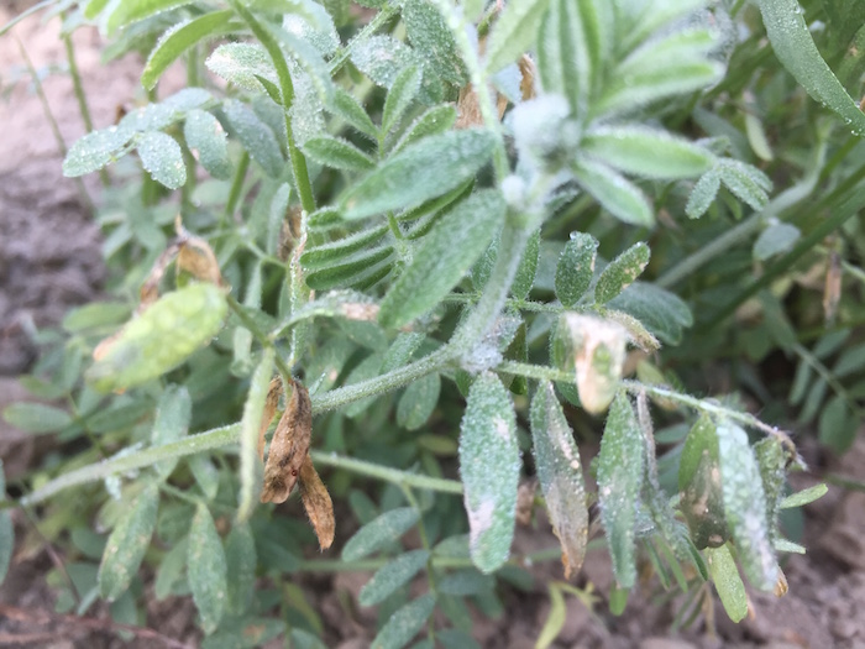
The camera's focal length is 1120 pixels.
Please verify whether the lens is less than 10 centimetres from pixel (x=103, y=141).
no
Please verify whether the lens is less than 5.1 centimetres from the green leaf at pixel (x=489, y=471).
no
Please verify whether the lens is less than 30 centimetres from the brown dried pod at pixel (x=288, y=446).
yes
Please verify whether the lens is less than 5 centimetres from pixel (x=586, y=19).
no
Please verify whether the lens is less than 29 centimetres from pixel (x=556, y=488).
yes
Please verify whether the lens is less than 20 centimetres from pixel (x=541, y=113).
yes
